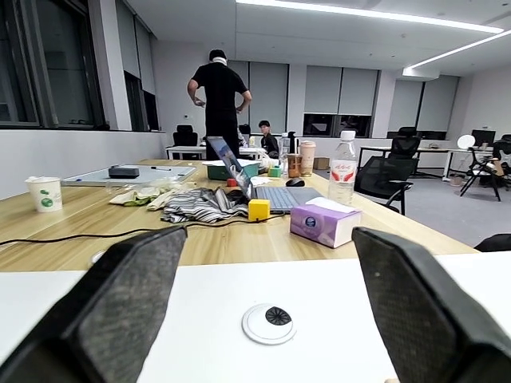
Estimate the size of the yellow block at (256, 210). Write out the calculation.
Actual size ~ 5.0 cm
Opposite edges: (248, 210), (269, 210)
Size in pixels = 269 - 248 = 21 px
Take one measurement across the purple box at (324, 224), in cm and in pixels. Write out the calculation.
Actual size ~ 6.9 cm
Opposite edges: (322, 244), (326, 209)
Size in pixels = sqrt((326 - 322)**2 + (244 - 209)**2) = 35 px
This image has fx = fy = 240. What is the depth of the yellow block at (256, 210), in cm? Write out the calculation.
Depth = focal length * actual size / size in pixels = 240 * 5.0 / 21 = 57.1 cm
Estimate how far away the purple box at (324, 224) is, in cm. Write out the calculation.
Depth = focal length * actual size / size in pixels = 240 * 6.9 / 35 = 47.3 cm
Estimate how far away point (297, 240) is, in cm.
48.2
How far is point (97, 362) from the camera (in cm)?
5.1
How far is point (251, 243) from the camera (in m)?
0.46
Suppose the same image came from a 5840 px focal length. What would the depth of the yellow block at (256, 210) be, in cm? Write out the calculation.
Depth = focal length * actual size / size in pixels = 5840 * 5.0 / 21 = 1390.5 cm
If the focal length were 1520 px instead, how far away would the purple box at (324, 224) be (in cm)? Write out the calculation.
Depth = focal length * actual size / size in pixels = 1520 * 6.9 / 35 = 299.7 cm
